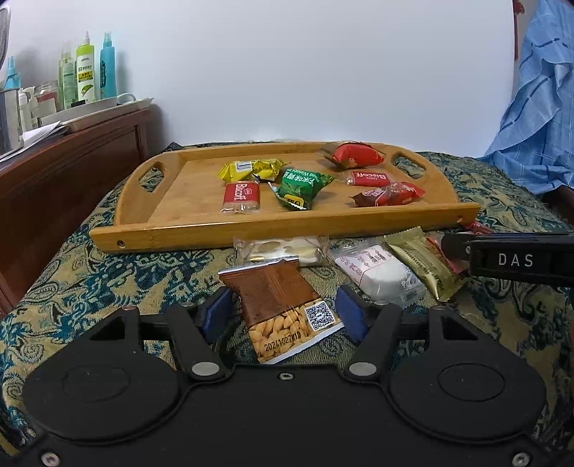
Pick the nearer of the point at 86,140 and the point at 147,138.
The point at 86,140
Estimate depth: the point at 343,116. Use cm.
59.1 cm
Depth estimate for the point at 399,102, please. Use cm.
57.1 cm
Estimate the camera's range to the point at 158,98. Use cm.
55.0 cm
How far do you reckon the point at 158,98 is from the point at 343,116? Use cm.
45.4 cm
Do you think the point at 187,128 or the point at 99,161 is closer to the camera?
The point at 99,161
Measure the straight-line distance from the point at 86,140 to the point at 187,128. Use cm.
31.8 cm
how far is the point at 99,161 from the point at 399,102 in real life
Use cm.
66.0 cm
